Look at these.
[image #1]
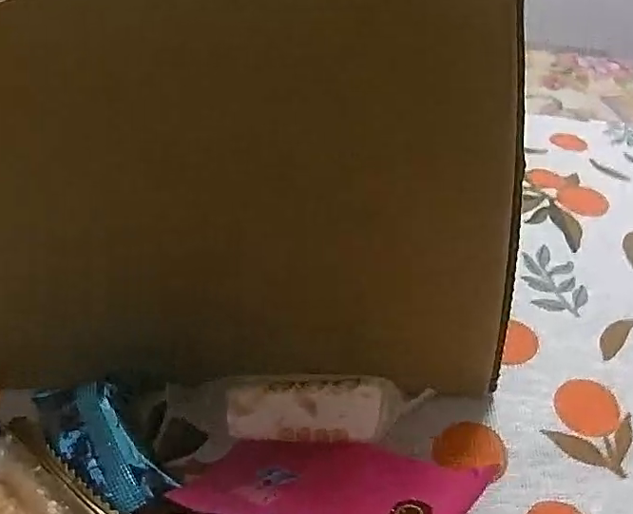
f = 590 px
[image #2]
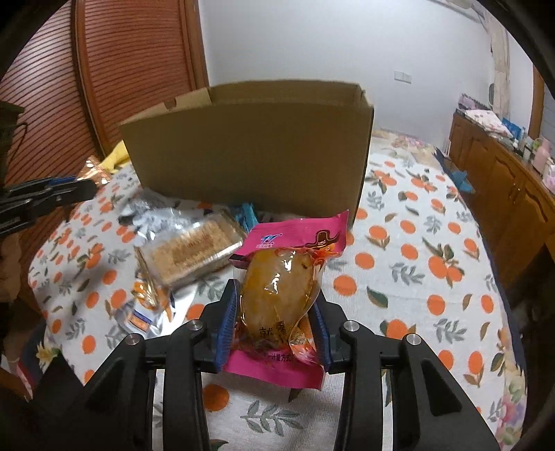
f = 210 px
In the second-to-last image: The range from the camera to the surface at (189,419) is 165 mm.
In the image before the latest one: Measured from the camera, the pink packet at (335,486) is 121 mm away.
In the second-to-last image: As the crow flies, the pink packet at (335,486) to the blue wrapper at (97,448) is 64 mm.
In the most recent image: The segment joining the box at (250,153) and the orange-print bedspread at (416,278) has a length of 195 mm.
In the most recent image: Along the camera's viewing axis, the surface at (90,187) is 131 mm out.
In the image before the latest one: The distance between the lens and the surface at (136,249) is 139 mm.
